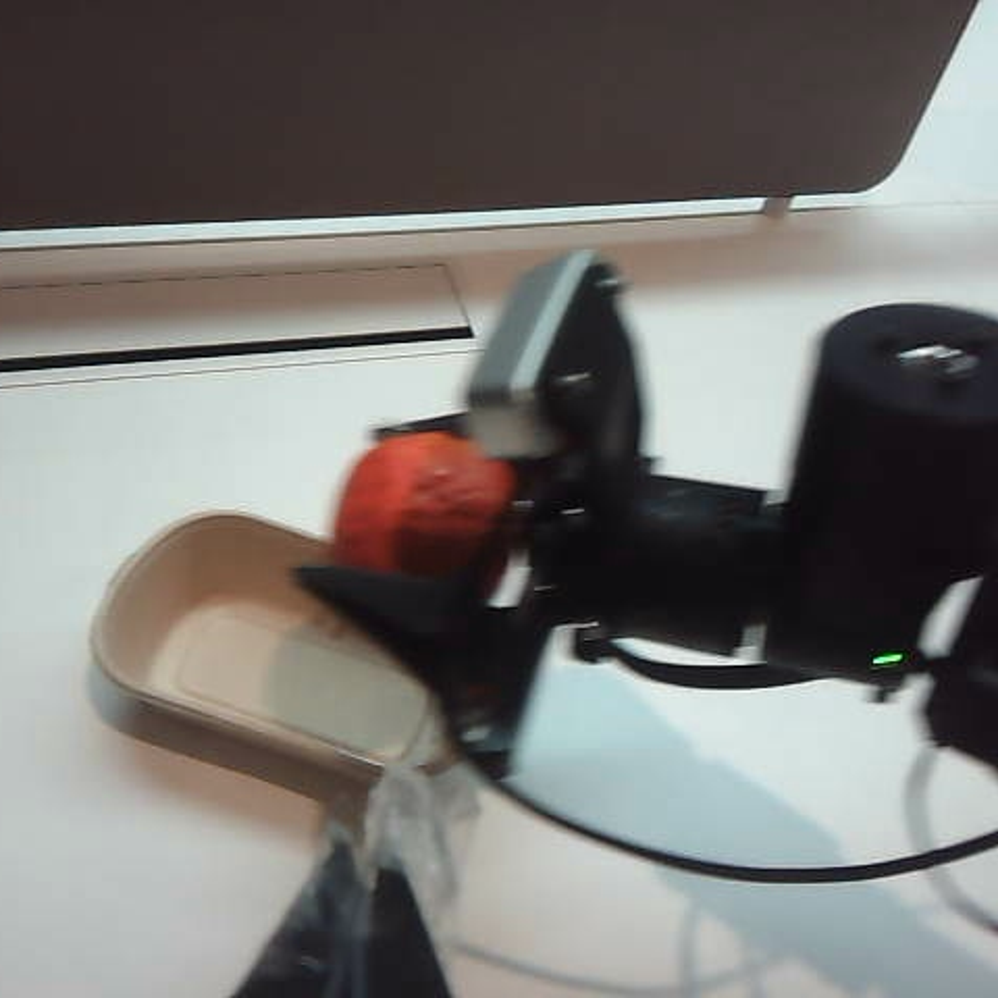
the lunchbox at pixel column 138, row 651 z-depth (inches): 18.2
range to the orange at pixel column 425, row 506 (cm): 32.3
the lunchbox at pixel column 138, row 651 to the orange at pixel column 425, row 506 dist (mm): 213
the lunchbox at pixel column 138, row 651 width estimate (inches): 6.5
